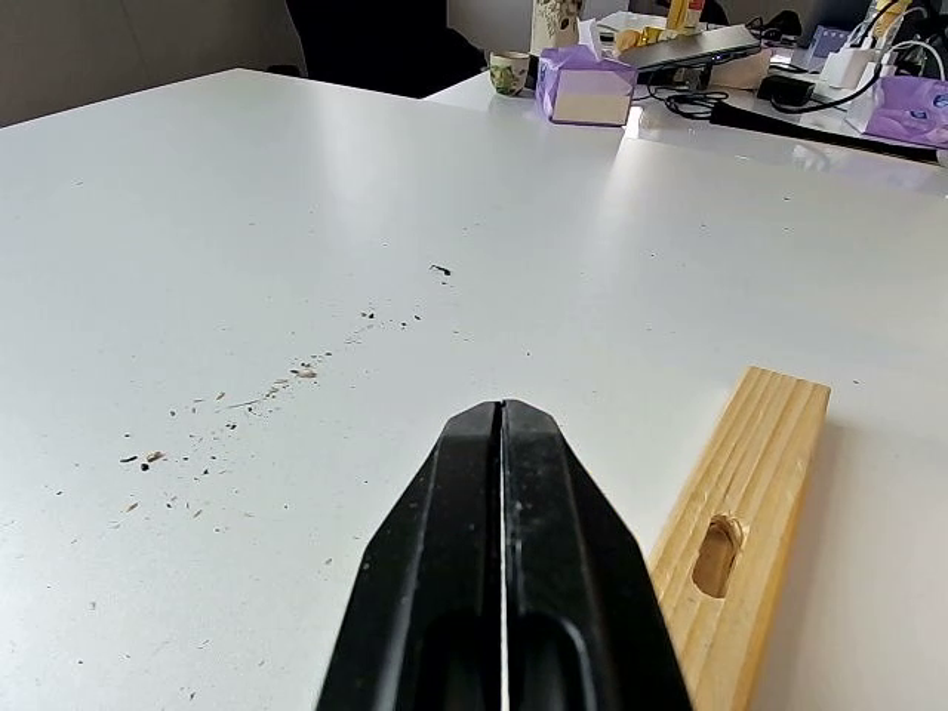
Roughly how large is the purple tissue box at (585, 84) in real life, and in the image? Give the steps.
Real size ~ 11.4 cm
Edge pixels: (538, 81), (633, 89)
Size in the image = sqrt((633 - 538)**2 + (89 - 81)**2) = 95 px
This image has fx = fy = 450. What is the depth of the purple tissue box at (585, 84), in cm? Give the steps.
Depth = focal length * real size / size in the image = 450 * 11.4 / 95 = 54.0 cm
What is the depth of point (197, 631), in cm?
13.0
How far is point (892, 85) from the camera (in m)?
0.60
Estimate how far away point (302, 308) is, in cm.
24.3
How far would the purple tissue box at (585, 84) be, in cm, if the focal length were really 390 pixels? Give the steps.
Depth = focal length * real size / size in the image = 390 * 11.4 / 95 = 46.8 cm
